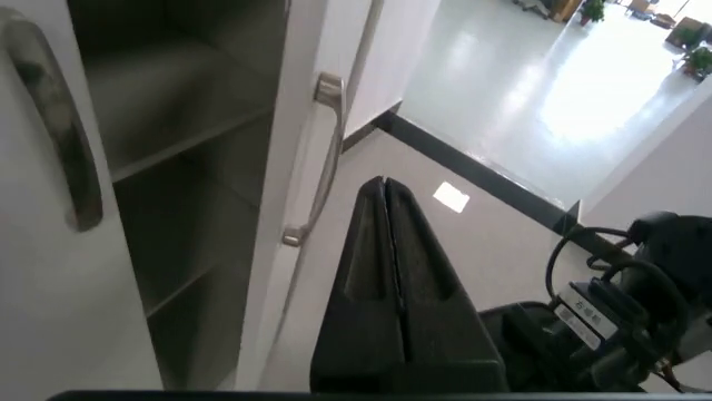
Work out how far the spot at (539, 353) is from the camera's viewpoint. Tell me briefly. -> Depth: 283 mm.
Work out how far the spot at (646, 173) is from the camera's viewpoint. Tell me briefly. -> Depth: 1090 mm.
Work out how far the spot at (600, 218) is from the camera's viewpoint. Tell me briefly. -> Depth: 1219 mm.
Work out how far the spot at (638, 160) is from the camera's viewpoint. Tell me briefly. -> Depth: 1119 mm.
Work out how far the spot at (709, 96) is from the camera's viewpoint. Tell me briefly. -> Depth: 960 mm.
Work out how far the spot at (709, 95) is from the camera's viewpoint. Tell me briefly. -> Depth: 960 mm.
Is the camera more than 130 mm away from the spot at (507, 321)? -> Yes.
